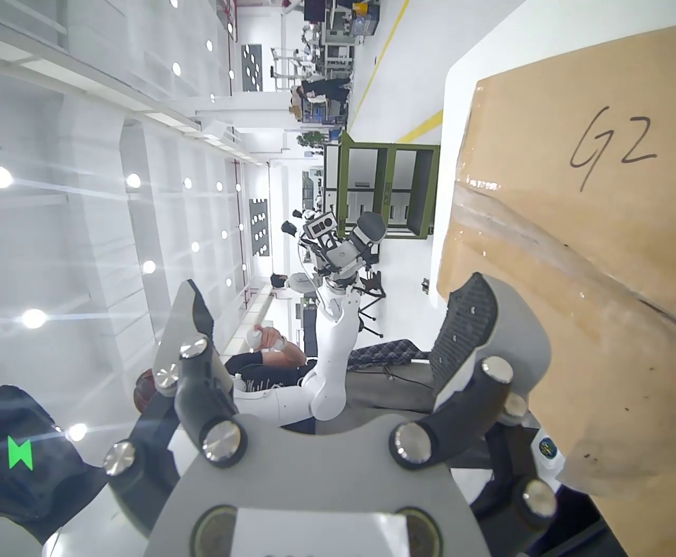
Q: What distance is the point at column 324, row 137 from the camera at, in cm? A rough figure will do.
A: 533 centimeters
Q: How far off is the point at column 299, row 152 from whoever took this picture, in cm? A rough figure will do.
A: 597 centimeters
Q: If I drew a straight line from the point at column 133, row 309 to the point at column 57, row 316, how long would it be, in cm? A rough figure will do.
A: 110 centimeters
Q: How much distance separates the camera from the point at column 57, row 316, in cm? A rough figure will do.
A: 325 centimeters
